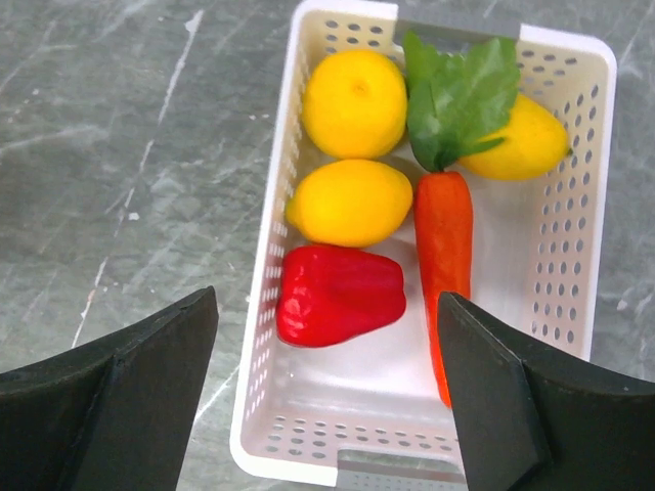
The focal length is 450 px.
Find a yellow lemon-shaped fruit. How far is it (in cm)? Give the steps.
Position in the image: (353, 112)
Opposite edges: (354, 50), (354, 158)
Apparent size = 158 - 50 = 108 px
True size ≈ 6.9 cm
Distance from the camera = focal length · true size / apparent size = 450 · 6.9 / 108 = 28.8 cm
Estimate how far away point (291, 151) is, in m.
0.30
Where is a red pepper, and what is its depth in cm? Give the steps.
Position in the image: (344, 297)
Opposite edges: (281, 296), (404, 296)
Apparent size = 404 - 281 = 123 px
True size ≈ 8.3 cm
Distance from the camera = focal length · true size / apparent size = 450 · 8.3 / 123 = 30.4 cm
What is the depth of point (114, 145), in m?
0.35
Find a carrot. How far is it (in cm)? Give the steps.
Position in the image: (443, 202)
Opposite edges: (423, 289), (470, 289)
Apparent size = 470 - 423 = 47 px
True size ≈ 3.3 cm
Distance from the camera = focal length · true size / apparent size = 450 · 3.3 / 47 = 31.6 cm
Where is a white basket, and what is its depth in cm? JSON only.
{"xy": [332, 399], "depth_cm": 34.3}
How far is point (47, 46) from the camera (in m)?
0.35
